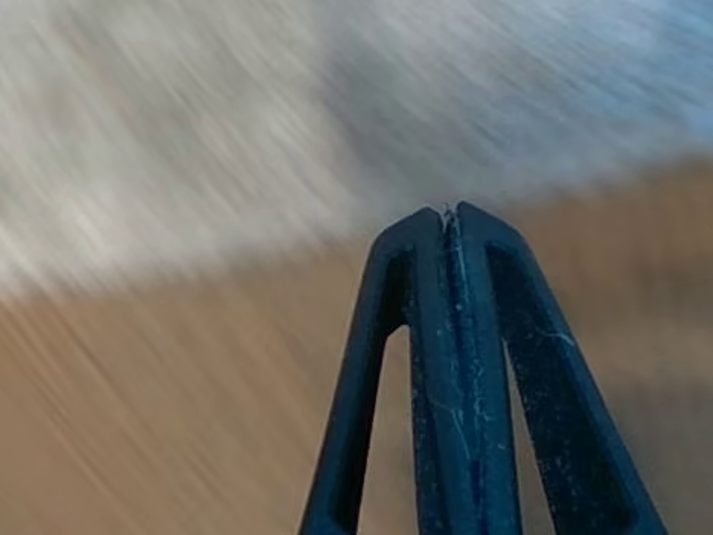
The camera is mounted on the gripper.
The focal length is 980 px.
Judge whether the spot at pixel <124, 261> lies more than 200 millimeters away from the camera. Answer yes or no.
Yes
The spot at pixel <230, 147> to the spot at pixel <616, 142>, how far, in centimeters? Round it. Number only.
11
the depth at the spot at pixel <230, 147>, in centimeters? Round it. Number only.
27
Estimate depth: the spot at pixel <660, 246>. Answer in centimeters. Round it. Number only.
24
